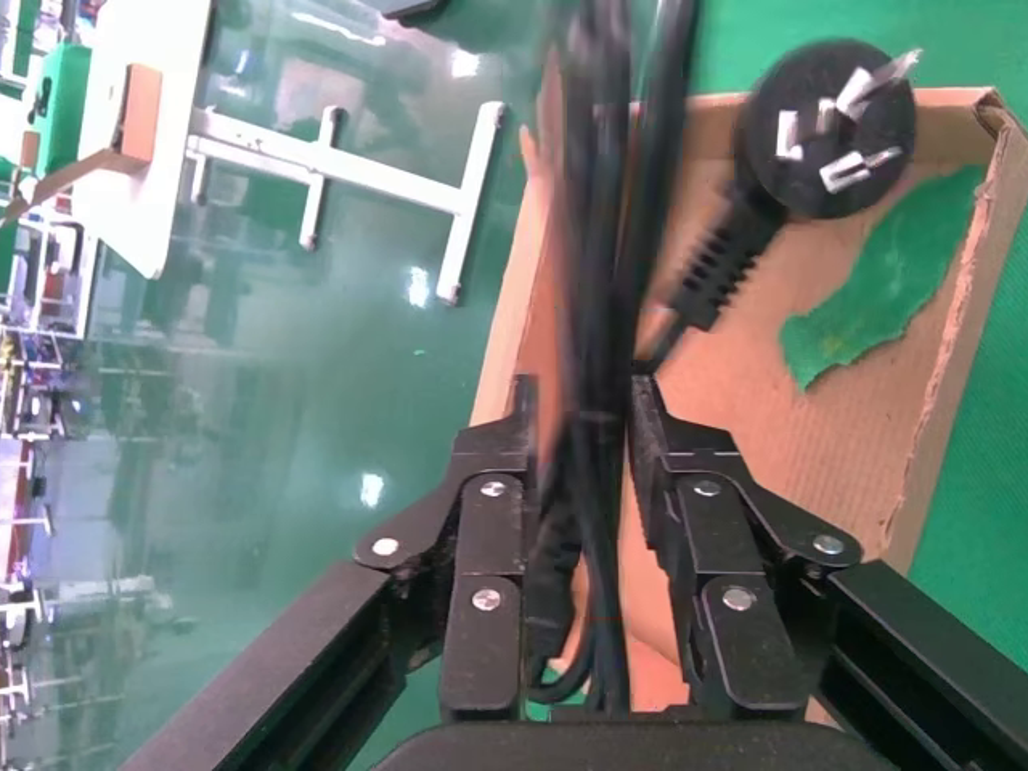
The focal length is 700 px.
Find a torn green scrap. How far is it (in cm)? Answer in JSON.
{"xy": [881, 289], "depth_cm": 25.8}
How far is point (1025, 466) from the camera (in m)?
0.226
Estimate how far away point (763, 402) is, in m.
0.292
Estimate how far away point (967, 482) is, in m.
0.238
